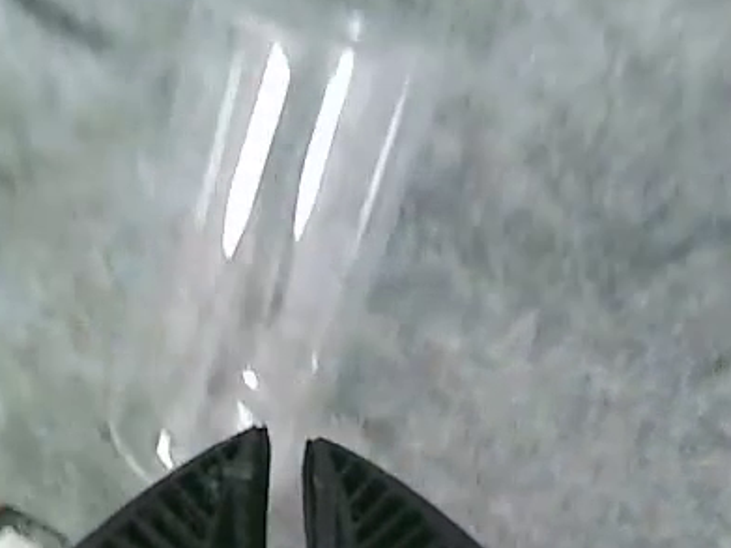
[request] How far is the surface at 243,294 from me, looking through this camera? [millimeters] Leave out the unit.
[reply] 182
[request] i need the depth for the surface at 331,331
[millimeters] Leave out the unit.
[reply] 185
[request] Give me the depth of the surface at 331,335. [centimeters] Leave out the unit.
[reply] 18.6
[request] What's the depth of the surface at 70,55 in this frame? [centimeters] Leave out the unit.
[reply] 16.1
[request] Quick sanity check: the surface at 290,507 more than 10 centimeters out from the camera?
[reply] yep
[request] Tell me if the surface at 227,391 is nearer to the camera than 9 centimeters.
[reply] nope
